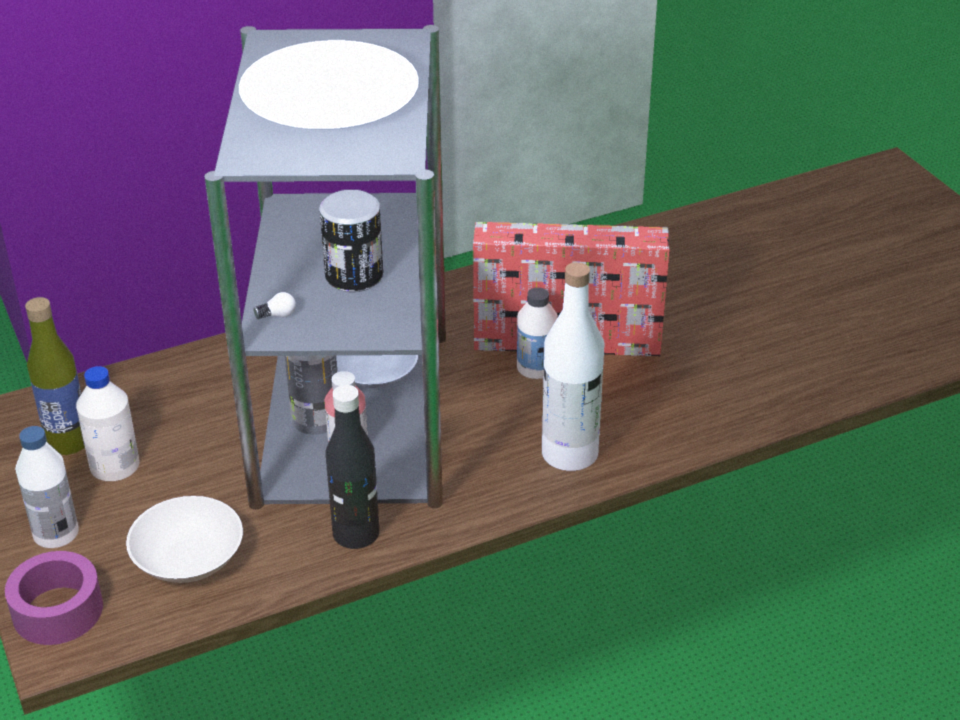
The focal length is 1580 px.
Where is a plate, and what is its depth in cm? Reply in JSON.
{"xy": [328, 84], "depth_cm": 188.6}
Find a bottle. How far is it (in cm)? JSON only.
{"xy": [351, 475], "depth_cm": 190.8}
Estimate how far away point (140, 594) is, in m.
1.929
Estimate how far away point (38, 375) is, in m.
2.041
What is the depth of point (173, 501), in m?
2.000
